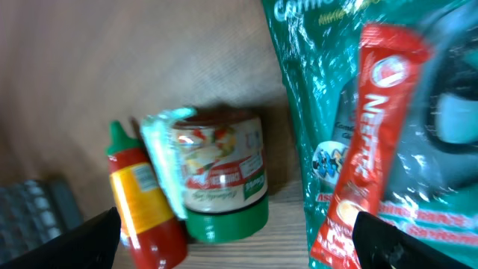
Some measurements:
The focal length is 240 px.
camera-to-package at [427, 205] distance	12.3 centimetres
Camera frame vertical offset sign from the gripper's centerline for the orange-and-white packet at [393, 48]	up
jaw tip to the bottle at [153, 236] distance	19.6 centimetres
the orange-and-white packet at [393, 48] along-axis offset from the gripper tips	5.5 centimetres
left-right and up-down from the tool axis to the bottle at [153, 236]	left 8.8 centimetres / down 13.3 centimetres
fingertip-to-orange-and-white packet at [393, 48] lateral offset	right 7.8 centimetres
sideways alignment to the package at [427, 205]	right 9.8 centimetres
